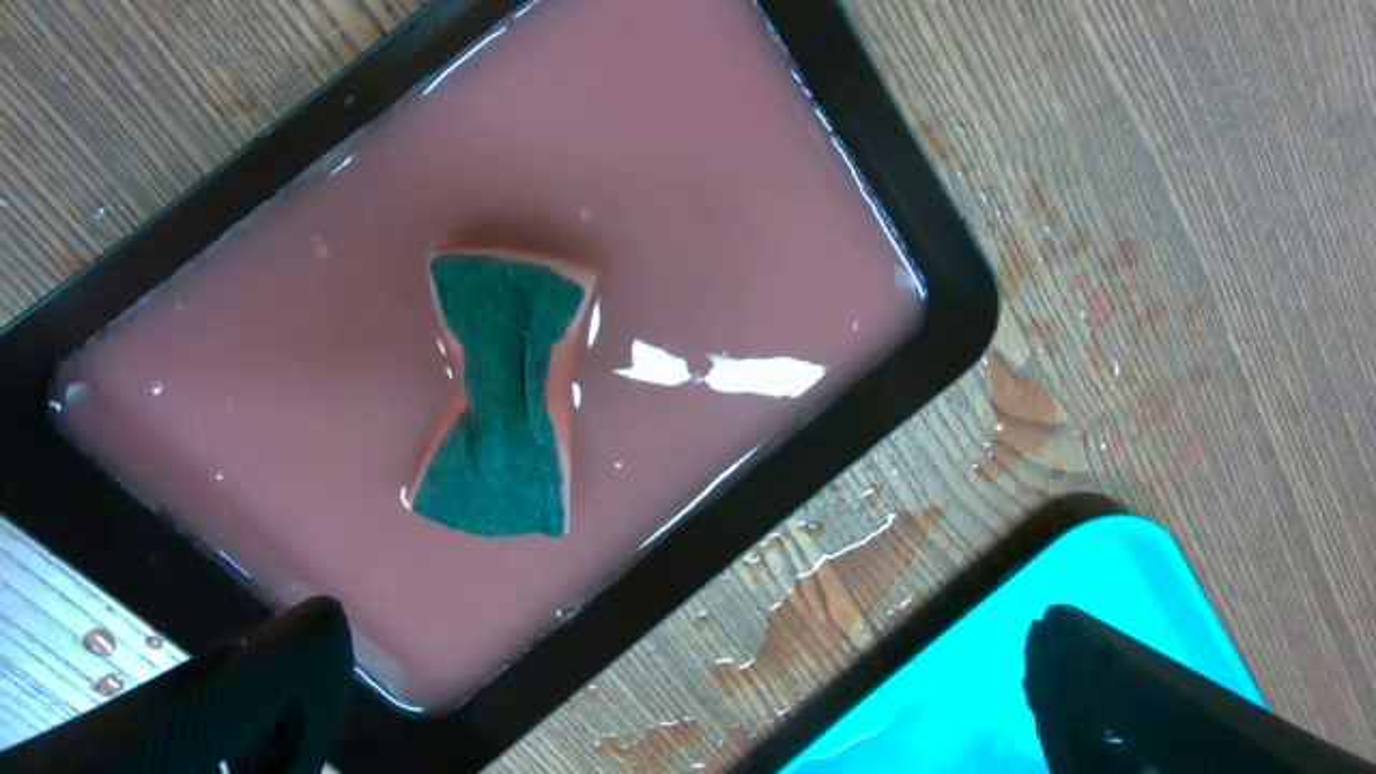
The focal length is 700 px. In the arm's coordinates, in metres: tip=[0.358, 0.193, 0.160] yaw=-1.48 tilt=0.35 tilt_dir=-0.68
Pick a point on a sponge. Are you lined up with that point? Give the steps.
Sponge: at (489, 486)
Going straight down, the gripper lands at: (577, 392)
Gap right in the image ≈ -0.030 m
Gap up in the image ≈ -0.024 m
Image right, in the arm's axes = (cos(yaw), sin(yaw)) = (cos(-1.48), sin(-1.48)) = (0.091, -0.996)
Image up, in the arm's axes = (-sin(yaw), cos(yaw)) = (0.996, 0.091)
Move = gap right × image right + gap up × image up = -0.030 × (0.091, -0.996) + (-0.024) × (0.996, 0.091) = (-0.027, 0.028) m
Target = tip + move = (0.358, 0.193) + (-0.027, 0.028) = (0.331, 0.221) m
Distance to move = √((-0.027)² + 0.028²) = 0.039 m
Lined up (within 0.02 m)? 0.039 ≥ 0.02, so no
